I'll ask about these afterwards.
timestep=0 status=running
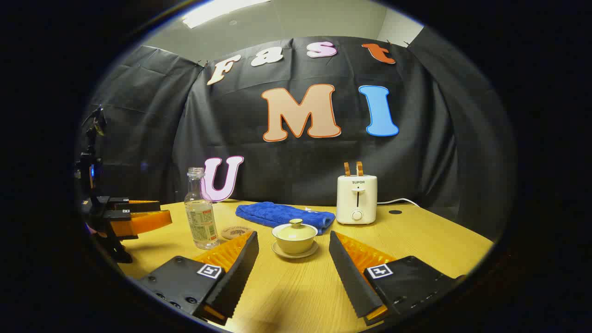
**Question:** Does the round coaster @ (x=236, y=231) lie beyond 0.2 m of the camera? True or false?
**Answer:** true

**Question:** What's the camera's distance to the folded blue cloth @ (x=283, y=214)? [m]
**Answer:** 0.477 m.

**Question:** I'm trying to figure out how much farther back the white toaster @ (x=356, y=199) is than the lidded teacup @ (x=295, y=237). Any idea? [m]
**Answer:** Approximately 0.164 m.

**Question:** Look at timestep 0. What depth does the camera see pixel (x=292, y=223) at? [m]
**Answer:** Approximately 0.269 m.

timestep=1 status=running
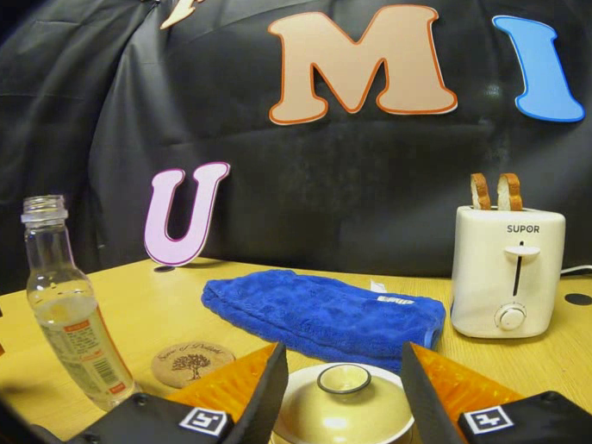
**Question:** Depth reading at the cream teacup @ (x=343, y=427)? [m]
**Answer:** Close to 0.101 m.

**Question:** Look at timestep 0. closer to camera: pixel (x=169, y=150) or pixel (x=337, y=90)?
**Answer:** Pixel (x=337, y=90) is closer.

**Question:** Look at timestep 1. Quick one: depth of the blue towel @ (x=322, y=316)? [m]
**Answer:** Estimated at 0.316 m.

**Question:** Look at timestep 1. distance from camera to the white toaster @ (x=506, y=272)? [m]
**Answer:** It's roughly 0.222 m from the lens.

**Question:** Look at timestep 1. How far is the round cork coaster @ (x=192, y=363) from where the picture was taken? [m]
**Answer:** 0.248 m, roughly.

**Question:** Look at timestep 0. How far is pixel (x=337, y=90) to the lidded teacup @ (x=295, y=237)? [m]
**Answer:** Roughly 0.749 m in a straight line.

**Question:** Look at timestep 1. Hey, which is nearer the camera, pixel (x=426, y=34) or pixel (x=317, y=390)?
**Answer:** Pixel (x=317, y=390) is closest.

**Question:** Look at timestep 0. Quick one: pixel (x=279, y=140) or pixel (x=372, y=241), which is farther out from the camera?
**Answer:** It's pixel (x=279, y=140).

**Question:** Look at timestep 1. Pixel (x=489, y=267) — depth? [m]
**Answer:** 0.237 m, roughly.

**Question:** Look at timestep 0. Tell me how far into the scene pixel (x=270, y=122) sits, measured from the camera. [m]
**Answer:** Pixel (x=270, y=122) sits about 0.714 m away.

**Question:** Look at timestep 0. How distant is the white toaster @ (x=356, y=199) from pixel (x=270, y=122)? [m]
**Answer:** Estimated: 0.574 m.

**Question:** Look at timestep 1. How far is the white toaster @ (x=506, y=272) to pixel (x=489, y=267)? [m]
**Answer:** Just about 0.021 m.

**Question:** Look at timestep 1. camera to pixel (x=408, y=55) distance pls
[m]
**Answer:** 0.429 m, roughly.

